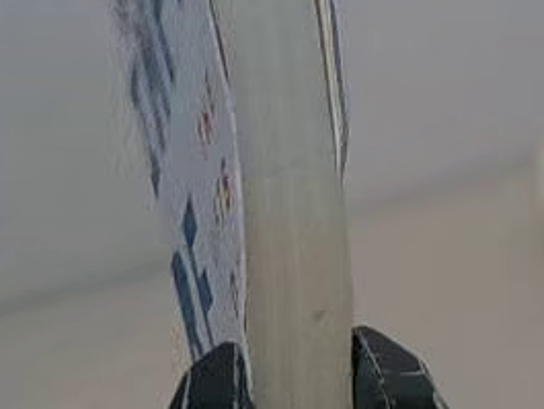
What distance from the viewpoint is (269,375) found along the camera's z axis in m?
0.09

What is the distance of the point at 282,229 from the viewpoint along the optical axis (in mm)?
95

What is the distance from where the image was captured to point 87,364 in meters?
0.88

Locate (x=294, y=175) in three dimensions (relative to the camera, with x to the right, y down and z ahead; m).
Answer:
(0.003, -0.003, 0.096)

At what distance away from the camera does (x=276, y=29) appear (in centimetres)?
9.7

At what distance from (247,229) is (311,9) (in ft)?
0.09

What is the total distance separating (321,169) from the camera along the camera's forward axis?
0.318ft

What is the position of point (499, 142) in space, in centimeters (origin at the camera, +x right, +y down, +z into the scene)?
(21.7, -5.9, 80.8)

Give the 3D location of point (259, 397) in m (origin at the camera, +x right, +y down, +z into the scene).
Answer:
(-0.001, 0.021, 0.092)

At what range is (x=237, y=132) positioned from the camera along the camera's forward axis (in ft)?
0.32

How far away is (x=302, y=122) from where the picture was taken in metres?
0.10

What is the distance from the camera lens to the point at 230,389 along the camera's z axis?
3.52 inches

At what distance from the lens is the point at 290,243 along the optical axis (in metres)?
0.10

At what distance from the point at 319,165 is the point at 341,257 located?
1.1 centimetres
